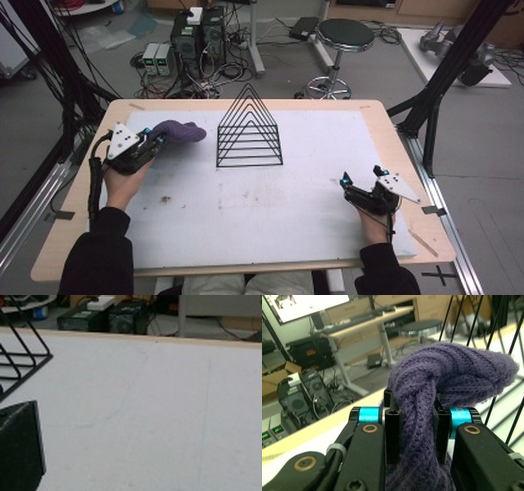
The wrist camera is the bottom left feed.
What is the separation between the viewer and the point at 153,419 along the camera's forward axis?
0.264 m

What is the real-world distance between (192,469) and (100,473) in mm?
59

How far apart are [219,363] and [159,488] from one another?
0.205 m

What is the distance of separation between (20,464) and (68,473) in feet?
0.435

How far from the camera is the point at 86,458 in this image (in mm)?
225

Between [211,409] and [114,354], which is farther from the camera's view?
[114,354]

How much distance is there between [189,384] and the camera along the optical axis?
0.316m

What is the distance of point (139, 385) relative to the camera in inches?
12.51

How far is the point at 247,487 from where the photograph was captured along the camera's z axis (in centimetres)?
19.2

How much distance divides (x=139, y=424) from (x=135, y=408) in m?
0.025

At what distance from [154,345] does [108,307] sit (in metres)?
1.432

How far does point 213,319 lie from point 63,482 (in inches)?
108.69

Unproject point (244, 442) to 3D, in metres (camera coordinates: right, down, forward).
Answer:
(0.083, 0.036, 0.232)

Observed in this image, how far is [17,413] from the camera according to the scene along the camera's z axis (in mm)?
86

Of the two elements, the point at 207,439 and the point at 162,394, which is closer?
the point at 207,439

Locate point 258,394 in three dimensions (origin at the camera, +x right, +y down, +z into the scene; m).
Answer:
(0.118, 0.001, 0.294)

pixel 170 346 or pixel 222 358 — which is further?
pixel 170 346

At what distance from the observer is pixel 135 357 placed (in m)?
0.382

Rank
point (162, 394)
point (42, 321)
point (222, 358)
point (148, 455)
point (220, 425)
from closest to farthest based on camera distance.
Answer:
point (148, 455)
point (220, 425)
point (162, 394)
point (222, 358)
point (42, 321)

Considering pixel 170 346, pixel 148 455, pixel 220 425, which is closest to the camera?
pixel 148 455

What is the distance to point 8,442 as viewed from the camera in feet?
0.261

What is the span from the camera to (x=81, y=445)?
0.238m

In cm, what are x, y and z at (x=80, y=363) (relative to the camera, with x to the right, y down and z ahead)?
(-5.7, -3.3, 37.2)
